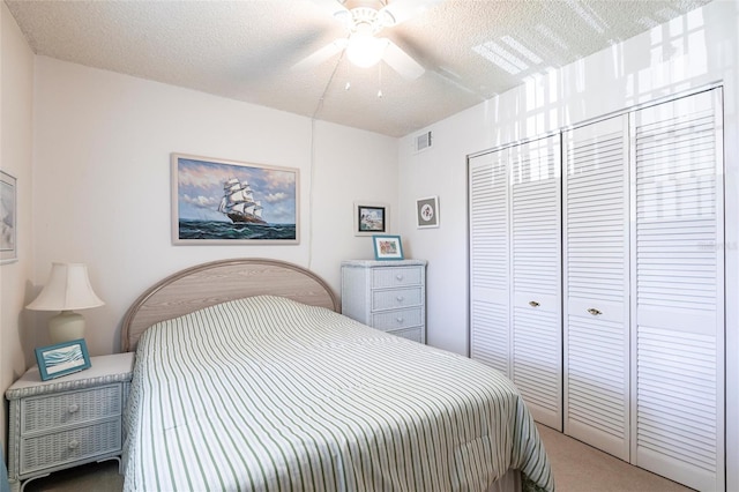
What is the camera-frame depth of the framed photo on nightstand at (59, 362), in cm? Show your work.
Edges: (37, 365), (89, 354)
Real span across the line of sight: about 28.4 cm
Span in the image = sqrt((89 - 37)^2 + (365 - 354)^2) = 53 px
Focal length: about 350 px
Depth = focal length * real span / span in the image = 350 * 28.4 / 53 = 187.5 cm
